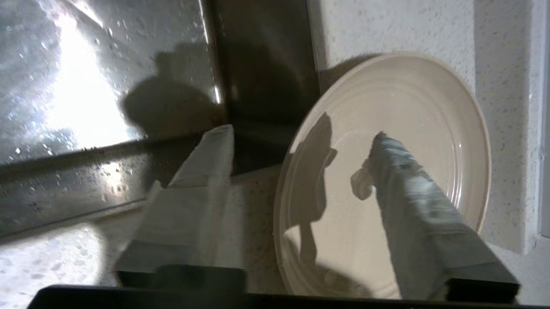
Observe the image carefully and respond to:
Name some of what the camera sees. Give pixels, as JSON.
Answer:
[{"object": "beige plate", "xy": [412, 129]}, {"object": "sink", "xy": [86, 64]}]

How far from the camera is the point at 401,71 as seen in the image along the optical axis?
0.626ft
